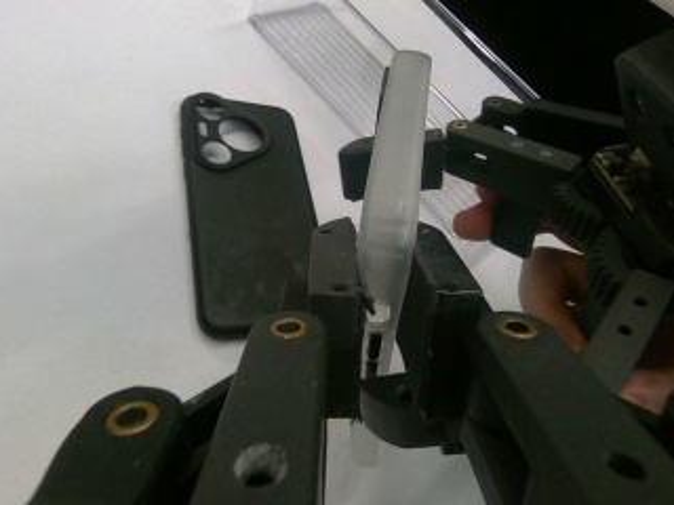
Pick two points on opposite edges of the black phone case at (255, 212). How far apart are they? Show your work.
True span: about 7.4 cm
Edges: (190, 218), (312, 207)
Span in the image = sqrt((312 - 190)^2 + (218 - 207)^2) = 122 px
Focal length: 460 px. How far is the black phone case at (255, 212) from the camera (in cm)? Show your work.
Depth = focal length * true span / span in the image = 460 * 7.4 / 122 = 27.9 cm
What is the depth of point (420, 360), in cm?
8.4
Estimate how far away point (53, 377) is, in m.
0.196
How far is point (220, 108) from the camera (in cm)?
30.0
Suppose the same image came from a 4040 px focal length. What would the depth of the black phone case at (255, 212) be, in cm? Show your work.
Depth = focal length * true span / span in the image = 4040 * 7.4 / 122 = 245.0 cm
